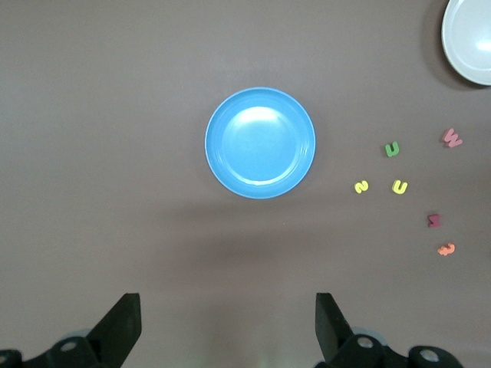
A string stretched from the yellow arch near (399,185) to the blue plate near (261,143) would measure 10.9 inches.
The true width of the blue plate is 7.8 inches.
The yellow arch is at a depth of 22.4 inches.
